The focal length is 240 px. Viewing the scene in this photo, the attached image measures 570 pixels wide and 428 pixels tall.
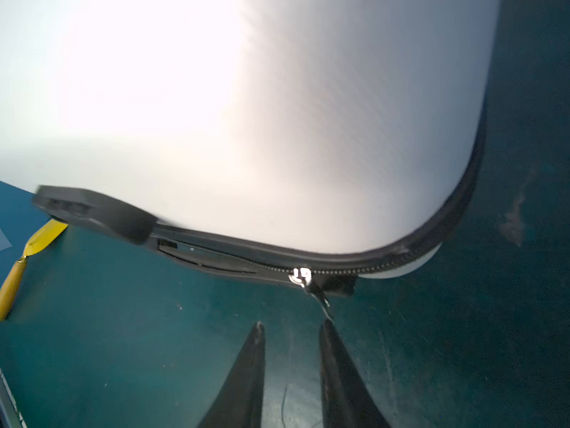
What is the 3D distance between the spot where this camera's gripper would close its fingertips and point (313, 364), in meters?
0.12

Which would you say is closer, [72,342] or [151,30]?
[151,30]

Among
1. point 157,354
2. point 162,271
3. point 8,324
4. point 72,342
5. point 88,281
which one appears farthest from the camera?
point 8,324

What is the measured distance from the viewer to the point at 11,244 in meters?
0.55

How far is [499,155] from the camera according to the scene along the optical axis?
0.593 ft

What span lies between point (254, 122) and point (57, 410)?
0.46 meters

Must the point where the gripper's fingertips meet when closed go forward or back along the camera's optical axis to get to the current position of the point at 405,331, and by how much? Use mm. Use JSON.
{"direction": "forward", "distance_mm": 77}

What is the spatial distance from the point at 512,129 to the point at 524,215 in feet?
0.22

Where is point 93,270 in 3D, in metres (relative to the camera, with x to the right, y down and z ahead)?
(-0.305, 0.084, 0.388)

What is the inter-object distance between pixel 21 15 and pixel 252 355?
0.10m

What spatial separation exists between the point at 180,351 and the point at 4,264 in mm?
597

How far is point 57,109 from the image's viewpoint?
6.1 centimetres

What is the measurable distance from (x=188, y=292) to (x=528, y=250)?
0.30 metres

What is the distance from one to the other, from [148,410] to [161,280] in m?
0.12

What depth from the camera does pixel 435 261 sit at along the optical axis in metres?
0.18

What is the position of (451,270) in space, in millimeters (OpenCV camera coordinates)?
(118, 38, 172)

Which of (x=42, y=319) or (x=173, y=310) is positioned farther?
(x=42, y=319)

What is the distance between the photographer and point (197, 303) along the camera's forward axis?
268mm

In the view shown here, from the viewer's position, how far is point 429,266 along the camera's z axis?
17.9 cm

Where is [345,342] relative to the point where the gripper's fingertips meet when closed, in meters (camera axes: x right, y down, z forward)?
(0.047, 0.047, 0.092)

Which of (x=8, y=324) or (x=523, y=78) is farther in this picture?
(x=8, y=324)

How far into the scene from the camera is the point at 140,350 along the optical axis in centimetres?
28.5

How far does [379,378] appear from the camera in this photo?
0.17 m

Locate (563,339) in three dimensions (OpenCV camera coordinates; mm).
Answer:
(157, 66, 139)

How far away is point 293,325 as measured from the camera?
212mm

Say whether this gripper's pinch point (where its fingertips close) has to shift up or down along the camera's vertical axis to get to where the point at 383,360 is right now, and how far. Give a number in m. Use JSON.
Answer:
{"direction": "down", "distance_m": 0.051}

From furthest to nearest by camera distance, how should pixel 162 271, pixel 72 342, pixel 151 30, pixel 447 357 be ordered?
pixel 72 342 → pixel 162 271 → pixel 447 357 → pixel 151 30
